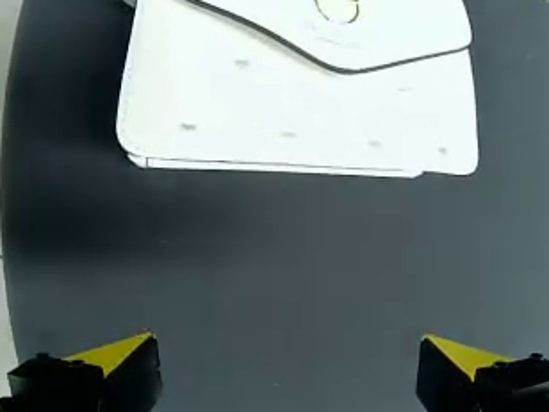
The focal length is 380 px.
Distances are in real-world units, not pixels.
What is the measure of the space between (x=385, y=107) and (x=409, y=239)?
0.388 feet

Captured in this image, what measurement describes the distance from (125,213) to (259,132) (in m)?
0.102

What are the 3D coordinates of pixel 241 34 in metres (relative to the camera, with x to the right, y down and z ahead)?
(-0.015, -0.077, 0.158)

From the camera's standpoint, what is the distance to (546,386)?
0.197 ft

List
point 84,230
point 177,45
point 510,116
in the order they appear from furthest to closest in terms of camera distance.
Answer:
point 510,116
point 84,230
point 177,45

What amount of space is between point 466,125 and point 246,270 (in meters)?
0.161

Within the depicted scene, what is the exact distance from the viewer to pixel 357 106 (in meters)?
0.176

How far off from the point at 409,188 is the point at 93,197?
0.211m

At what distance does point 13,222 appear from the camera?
192 millimetres

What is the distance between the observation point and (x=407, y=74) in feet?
0.604

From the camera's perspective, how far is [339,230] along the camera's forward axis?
0.812 feet

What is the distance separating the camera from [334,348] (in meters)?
0.251

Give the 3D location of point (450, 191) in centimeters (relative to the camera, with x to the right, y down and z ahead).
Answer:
(13.6, -1.1, 27.0)

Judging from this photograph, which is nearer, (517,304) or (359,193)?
(359,193)

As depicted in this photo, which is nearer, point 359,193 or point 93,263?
point 93,263

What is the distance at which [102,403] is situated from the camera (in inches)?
2.86

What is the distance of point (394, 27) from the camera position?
0.178 metres

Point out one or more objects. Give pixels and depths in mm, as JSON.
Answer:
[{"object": "small dark clasp", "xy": [337, 2], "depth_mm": 169}]
